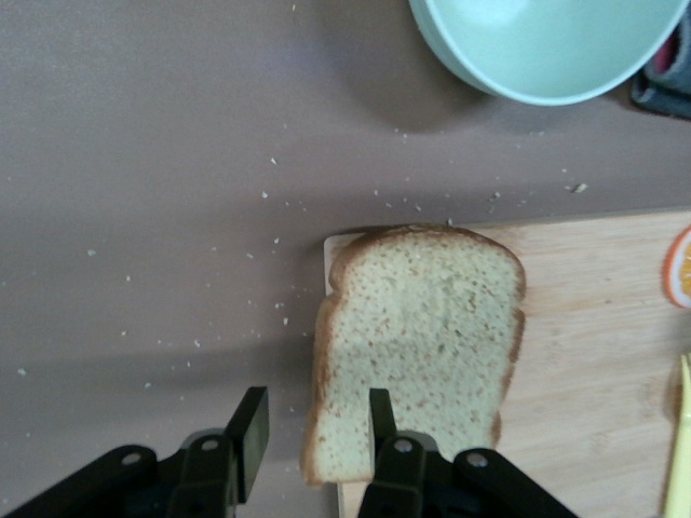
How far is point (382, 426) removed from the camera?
0.13 meters

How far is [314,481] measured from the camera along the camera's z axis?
21.8 cm

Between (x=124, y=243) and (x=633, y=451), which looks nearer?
(x=124, y=243)

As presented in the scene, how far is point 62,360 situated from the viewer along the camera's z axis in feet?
0.68

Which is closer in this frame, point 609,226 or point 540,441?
point 609,226

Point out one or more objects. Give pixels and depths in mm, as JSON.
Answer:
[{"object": "cutting board", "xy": [604, 357], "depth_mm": 260}]

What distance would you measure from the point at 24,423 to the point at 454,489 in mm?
221

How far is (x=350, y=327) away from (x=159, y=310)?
0.10m

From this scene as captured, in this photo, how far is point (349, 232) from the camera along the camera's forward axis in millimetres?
219

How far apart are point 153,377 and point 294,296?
8.5 cm

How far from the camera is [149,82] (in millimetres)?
182

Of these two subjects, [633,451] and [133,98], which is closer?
[133,98]

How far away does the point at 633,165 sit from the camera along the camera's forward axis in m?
0.24

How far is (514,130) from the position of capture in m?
0.22

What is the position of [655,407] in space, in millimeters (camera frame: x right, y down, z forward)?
(210, 100, 282)

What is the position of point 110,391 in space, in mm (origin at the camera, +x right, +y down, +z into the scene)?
(-124, 68, 216)

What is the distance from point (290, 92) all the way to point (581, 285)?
193 millimetres

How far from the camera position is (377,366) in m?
0.21
